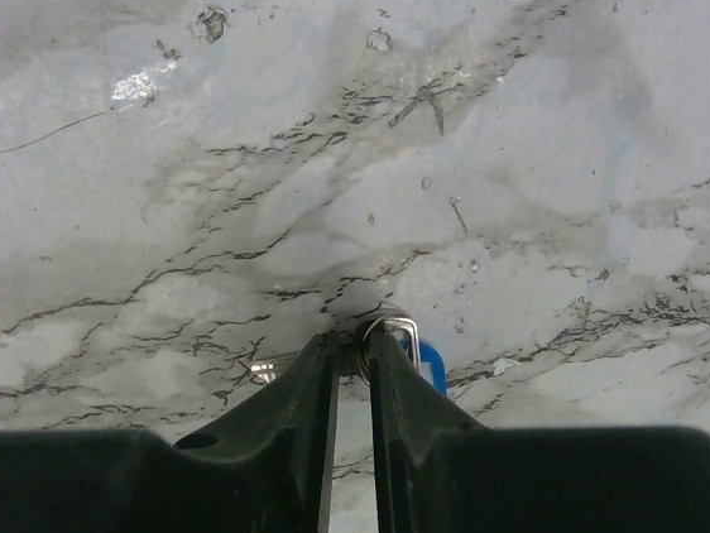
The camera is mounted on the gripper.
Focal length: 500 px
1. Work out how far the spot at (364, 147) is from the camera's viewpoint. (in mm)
Looks like 138 millimetres.
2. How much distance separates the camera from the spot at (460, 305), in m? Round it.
About 0.16 metres from the camera.
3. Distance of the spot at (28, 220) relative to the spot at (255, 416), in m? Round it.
Somewhere around 0.09 metres.
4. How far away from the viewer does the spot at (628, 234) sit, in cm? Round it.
16 centimetres from the camera.
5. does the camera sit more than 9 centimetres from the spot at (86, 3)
yes
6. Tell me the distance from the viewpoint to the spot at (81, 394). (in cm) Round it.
I'd estimate 15 centimetres.
